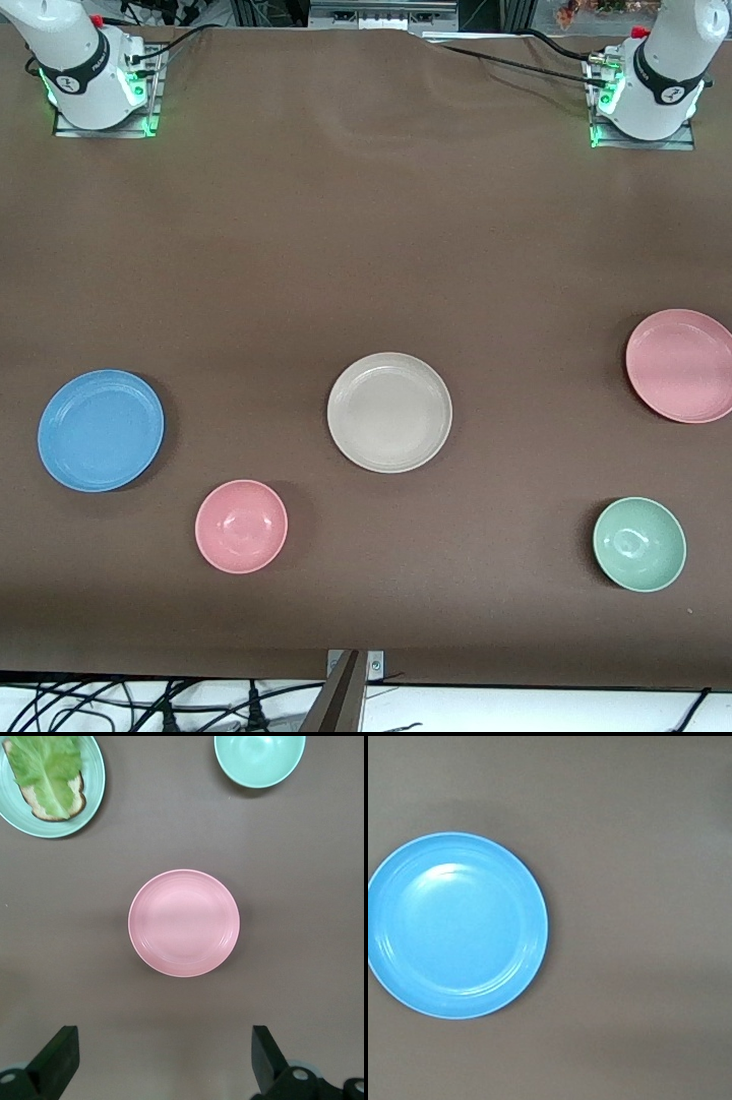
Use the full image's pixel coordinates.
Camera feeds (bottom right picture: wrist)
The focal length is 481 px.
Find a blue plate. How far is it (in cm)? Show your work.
Location: (453, 925)
Edges: (453, 832), (453, 1018)
Size in the image = 1018 - 832 = 186 px
Real size: about 19.9 cm
Distance = focal length * real size / size in the image = 481 * 19.9 / 186 = 51.5 cm
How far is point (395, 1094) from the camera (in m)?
0.562
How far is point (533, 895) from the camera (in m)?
0.508
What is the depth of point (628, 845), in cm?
51.4
